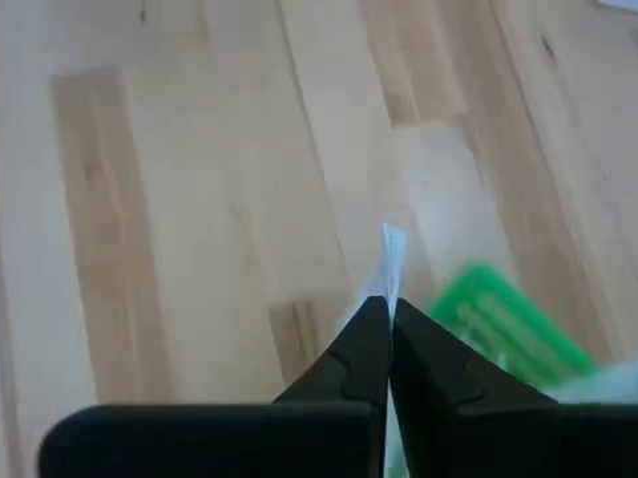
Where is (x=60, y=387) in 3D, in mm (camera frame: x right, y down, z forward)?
(-125, 72, 217)

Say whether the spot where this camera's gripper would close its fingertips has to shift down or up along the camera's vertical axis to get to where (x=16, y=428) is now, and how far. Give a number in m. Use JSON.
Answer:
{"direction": "down", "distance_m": 0.071}

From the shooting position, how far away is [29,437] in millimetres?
214

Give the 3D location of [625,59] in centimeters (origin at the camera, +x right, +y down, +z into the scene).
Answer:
(17.9, -10.5, 23.8)

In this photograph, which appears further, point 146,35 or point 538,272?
point 146,35

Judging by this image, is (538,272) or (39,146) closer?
(538,272)

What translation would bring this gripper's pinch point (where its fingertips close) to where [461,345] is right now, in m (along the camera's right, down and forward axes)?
(0.007, 0.001, -0.031)

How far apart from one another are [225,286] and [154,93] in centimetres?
11.4

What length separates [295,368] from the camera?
215mm

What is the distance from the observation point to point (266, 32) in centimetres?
24.8

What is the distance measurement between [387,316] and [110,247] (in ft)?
0.598

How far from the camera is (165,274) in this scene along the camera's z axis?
225mm

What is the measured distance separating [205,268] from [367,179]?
9.6cm

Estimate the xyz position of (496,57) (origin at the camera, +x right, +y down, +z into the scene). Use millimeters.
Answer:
(102, -104, 241)

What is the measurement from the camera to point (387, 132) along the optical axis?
235 millimetres

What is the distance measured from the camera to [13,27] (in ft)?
0.831

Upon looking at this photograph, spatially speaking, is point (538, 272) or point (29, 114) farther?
point (29, 114)

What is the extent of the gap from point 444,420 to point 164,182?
207mm

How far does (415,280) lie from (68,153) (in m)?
0.195

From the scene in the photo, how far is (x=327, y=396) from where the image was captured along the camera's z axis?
0.060 metres

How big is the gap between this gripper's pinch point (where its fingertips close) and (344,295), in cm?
11.2

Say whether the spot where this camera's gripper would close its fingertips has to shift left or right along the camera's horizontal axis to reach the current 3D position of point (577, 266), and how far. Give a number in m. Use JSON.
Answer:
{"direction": "right", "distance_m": 0.118}

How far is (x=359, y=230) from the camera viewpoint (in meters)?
0.226

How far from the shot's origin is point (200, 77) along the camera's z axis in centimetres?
24.4

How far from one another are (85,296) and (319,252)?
0.391 ft
